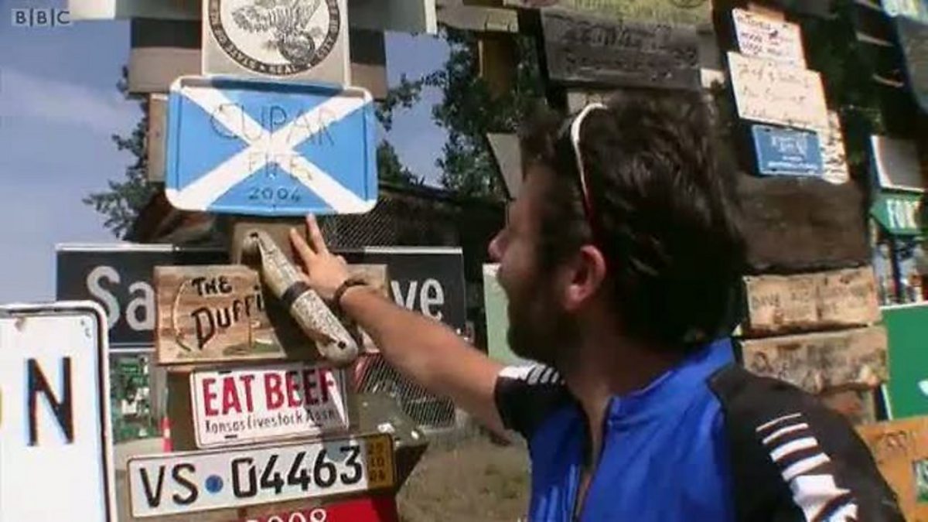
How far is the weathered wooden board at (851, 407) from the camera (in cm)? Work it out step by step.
Opposite edges: (822, 400), (873, 397)
Actual size ~ 17.1 cm
Apparent size = sqrt((873 - 822)**2 + (400 - 397)**2) = 51 px
Focal length ~ 1280 px
Distance from the camera = focal length * actual size / apparent size = 1280 * 17.1 / 51 = 429.2 cm
